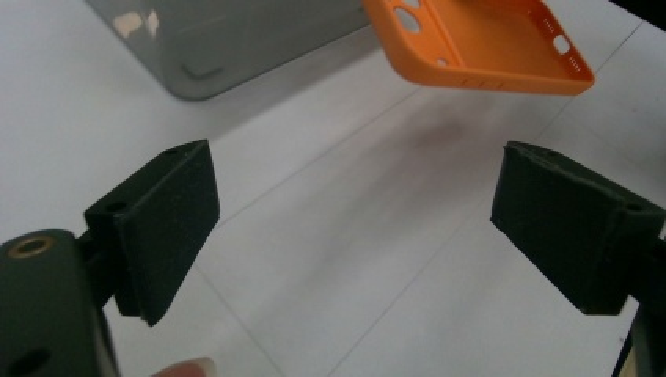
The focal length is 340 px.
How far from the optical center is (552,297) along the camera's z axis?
0.20m

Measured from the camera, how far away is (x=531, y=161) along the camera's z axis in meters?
0.08

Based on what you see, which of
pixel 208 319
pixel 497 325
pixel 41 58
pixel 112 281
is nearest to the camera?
pixel 112 281

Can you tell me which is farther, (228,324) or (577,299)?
(228,324)

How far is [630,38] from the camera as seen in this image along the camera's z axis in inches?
15.36

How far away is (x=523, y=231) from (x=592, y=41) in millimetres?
409

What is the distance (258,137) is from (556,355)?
21.2 centimetres

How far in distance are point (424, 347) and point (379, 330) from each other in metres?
0.03

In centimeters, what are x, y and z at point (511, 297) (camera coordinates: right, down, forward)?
(10.3, 6.3, 19.4)

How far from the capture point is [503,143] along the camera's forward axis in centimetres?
26.0

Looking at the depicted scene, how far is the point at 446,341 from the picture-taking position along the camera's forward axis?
6.89 inches

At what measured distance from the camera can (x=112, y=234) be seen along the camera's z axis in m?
0.06

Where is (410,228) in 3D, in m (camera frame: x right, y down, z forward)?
(0.048, 0.025, 0.206)

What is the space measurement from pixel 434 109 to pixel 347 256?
143 millimetres

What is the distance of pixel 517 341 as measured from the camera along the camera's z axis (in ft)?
0.60

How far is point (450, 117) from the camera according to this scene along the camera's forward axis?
0.26 metres

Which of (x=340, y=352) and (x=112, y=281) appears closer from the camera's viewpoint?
(x=112, y=281)

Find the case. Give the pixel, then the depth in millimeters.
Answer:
[479,40], 183 millimeters
